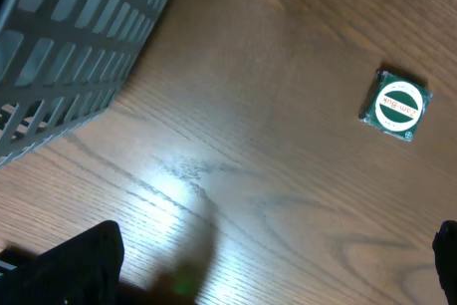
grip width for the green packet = 6 cm.
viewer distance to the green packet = 36 cm.
